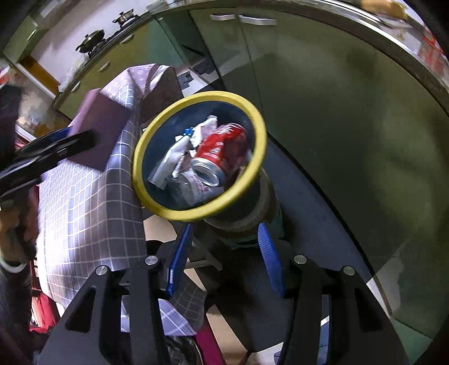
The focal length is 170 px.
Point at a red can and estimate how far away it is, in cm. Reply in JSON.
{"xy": [220, 155], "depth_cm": 25.6}
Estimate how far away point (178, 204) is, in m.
0.305
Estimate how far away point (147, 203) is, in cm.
24.3
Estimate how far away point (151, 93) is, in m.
0.431
